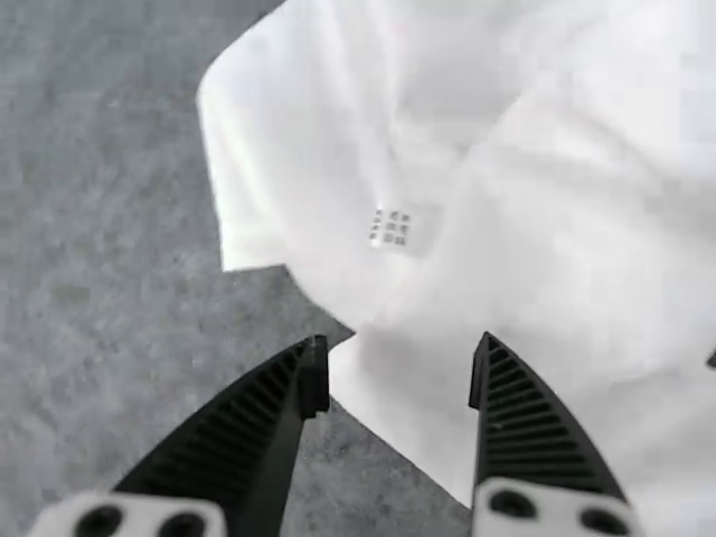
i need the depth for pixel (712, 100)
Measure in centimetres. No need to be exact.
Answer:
~15 cm.
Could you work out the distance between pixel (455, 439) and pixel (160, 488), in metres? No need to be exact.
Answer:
~0.10 m.
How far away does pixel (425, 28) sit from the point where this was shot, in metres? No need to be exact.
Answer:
~0.16 m.
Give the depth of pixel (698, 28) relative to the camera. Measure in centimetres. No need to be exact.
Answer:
~15 cm.
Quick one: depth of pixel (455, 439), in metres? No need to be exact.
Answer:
~0.16 m.
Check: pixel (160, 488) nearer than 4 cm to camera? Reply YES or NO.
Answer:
NO.
